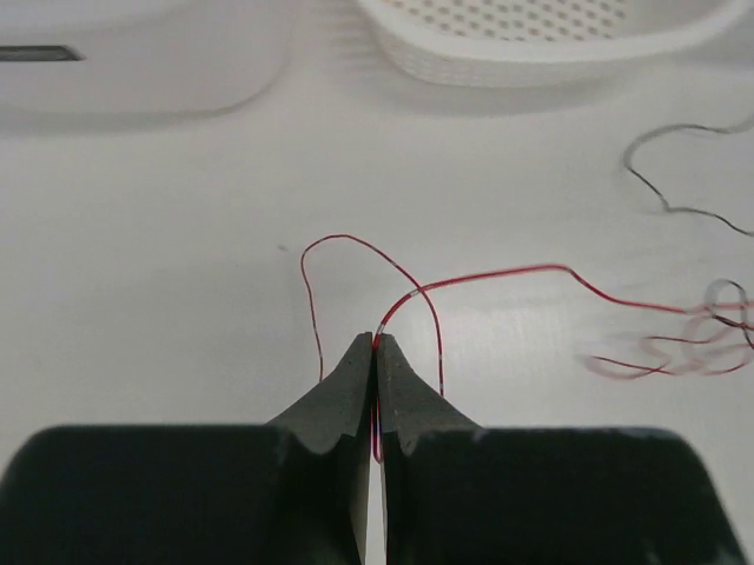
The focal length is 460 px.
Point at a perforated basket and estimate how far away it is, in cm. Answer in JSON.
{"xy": [493, 44], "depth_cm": 23.8}
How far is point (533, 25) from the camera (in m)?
0.32
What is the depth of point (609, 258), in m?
0.32
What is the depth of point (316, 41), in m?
0.33
